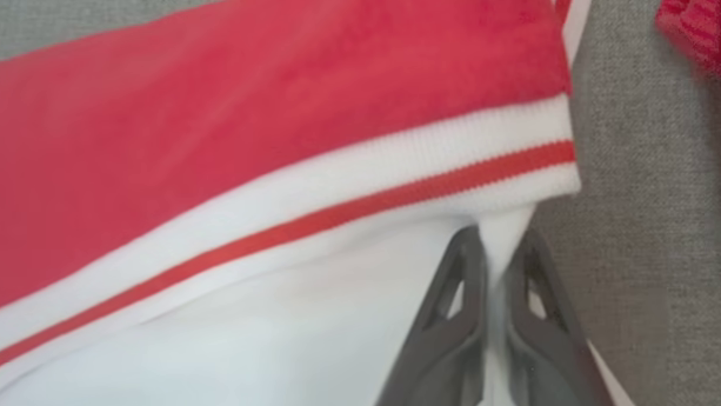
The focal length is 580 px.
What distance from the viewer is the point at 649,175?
0.416ft

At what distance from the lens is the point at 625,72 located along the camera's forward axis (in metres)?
0.132

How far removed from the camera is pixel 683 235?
12.3cm

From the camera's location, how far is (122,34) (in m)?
0.181

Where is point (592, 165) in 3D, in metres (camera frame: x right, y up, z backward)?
(0.055, 0.009, -0.132)

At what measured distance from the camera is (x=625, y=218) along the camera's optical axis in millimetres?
128

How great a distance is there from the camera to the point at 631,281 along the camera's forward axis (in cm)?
12.6

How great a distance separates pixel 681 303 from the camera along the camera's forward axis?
0.399 ft

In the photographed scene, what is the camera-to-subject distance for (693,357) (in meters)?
0.120

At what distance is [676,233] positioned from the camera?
12.3 centimetres
